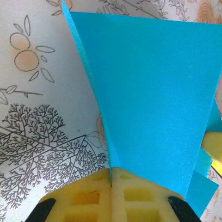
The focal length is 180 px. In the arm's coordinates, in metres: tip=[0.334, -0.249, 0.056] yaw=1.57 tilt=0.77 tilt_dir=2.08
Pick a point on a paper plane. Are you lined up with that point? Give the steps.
Paper plane: at (157, 88)
Where the gripper would land if lowered straight down: (75, 157)
Offset right in the picture ≈ 0.041 m
Offset up in the picture ≈ 0.046 m
Picture right, in the arm's axes = (cos(yaw), sin(yaw)) = (cos(1.57), sin(1.57)) = (0.001, 1.000)
Picture up, in the arm's axes = (-sin(yaw), cos(yaw)) = (-1.000, 0.001)
Move = offset right × picture right + offset up × picture up = 0.041 × (0.001, 1.000) + 0.046 × (-1.000, 0.001) = (-0.046, 0.041) m
Target = tip + move = (0.334, -0.249) + (-0.046, 0.041) = (0.288, -0.208) m
Distance to move = √((-0.046)² + 0.041²) = 0.062 m
Lined up (within 0.02 m)? 0.062 ≥ 0.02, so no
